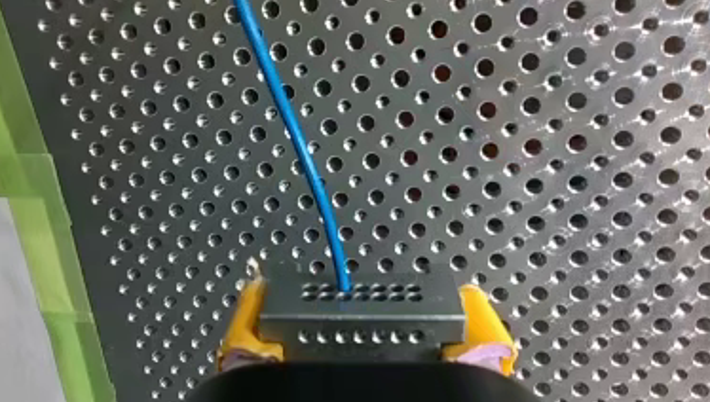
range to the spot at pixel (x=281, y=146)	31 cm
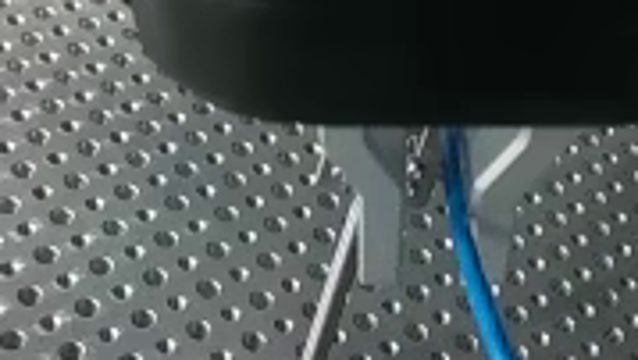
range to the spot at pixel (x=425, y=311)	42 cm
